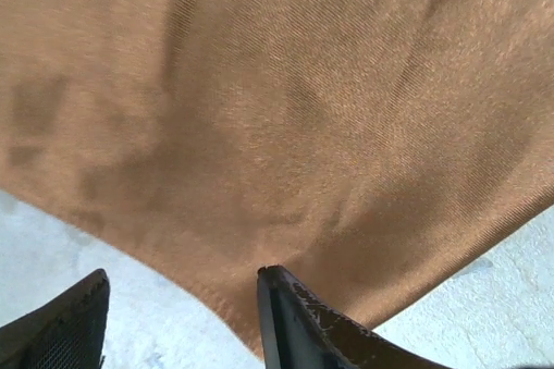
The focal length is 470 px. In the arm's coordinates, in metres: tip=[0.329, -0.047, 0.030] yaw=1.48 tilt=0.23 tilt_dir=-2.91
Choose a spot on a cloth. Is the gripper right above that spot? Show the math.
Cloth: at (315, 101)
Spot straight below the gripper: (196, 236)
Offset right in the image ≈ 0.034 m
Offset up in the image ≈ 0.052 m
Image right, in the arm's axes = (cos(yaw), sin(yaw)) = (cos(1.48), sin(1.48)) = (0.091, 0.996)
Image up, in the arm's axes = (-sin(yaw), cos(yaw)) = (-0.996, 0.091)
Move = offset right × image right + offset up × image up = 0.034 × (0.091, 0.996) + 0.052 × (-0.996, 0.091) = (-0.049, 0.039) m
Target = tip + move = (0.329, -0.047) + (-0.049, 0.039) = (0.280, -0.008) m
Distance to move = √((-0.049)² + 0.039²) = 0.063 m
Lined up (within 0.02 m)? 0.063 ≥ 0.02, so no
